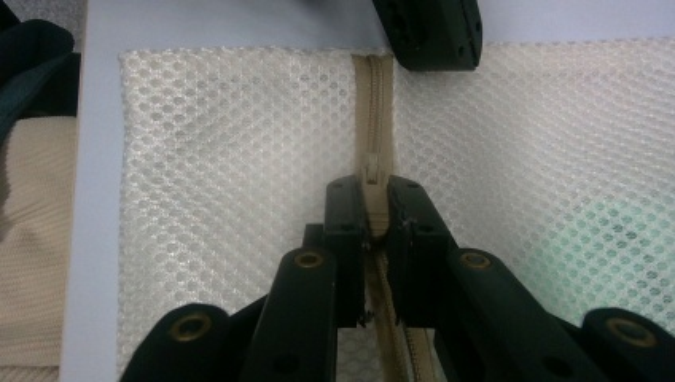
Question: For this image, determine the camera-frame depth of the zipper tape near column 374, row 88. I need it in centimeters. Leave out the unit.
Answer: 12.1

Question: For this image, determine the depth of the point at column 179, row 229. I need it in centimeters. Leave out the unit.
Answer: 11.0

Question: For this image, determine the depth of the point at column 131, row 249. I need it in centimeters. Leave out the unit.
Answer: 11.0

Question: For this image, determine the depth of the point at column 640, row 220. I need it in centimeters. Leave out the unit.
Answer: 12.2

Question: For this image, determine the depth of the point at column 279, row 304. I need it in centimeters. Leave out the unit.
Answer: 5.8

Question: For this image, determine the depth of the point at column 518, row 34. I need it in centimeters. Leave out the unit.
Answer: 14.1

